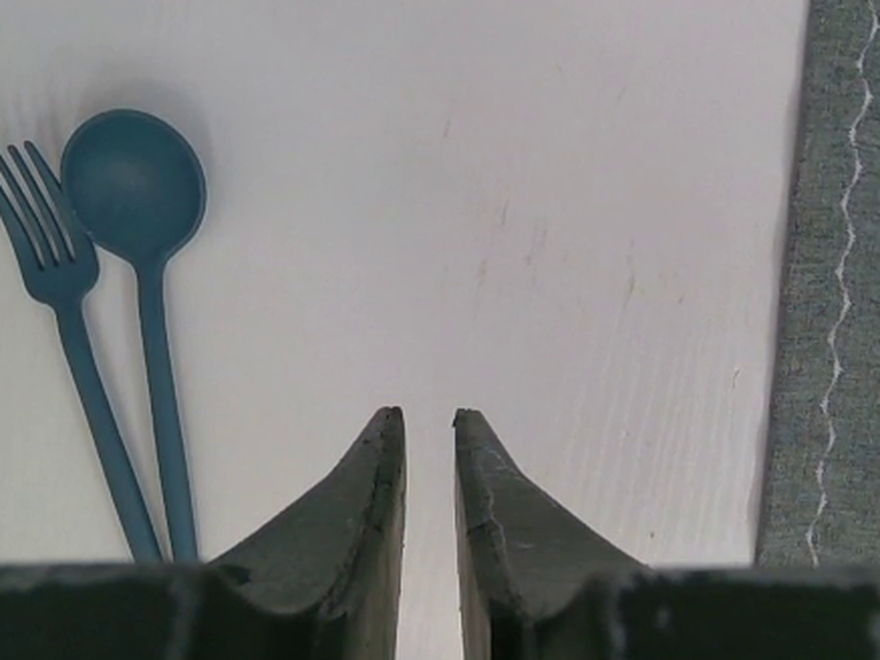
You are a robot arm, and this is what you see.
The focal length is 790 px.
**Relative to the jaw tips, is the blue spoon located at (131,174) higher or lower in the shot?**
In the shot, the blue spoon located at (131,174) appears higher than the jaw tips.

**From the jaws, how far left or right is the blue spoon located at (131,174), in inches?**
To line the gripper up with the blue spoon located at (131,174), it needs to move 3.4 inches to the left.

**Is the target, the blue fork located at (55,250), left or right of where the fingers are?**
The side of the gripper that the blue fork located at (55,250) is on is the left.

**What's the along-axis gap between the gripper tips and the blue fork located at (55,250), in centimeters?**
Projected onto the approach axis, the distance from the fingertips to the blue fork located at (55,250) comes to 9.2 centimeters.

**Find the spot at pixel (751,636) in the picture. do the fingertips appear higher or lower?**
In the picture, the fingertips appear higher than the spot at pixel (751,636).

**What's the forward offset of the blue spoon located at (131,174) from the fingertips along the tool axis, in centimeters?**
Counting only the direction the gripper points, the blue spoon located at (131,174) is ahead of the jaw tips by 10.1 centimeters.

